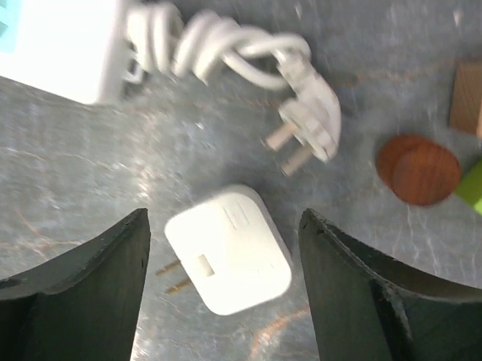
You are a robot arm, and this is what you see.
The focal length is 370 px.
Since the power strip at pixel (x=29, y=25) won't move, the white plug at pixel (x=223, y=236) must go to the left in the image to meet it.
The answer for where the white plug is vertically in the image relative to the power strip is down.
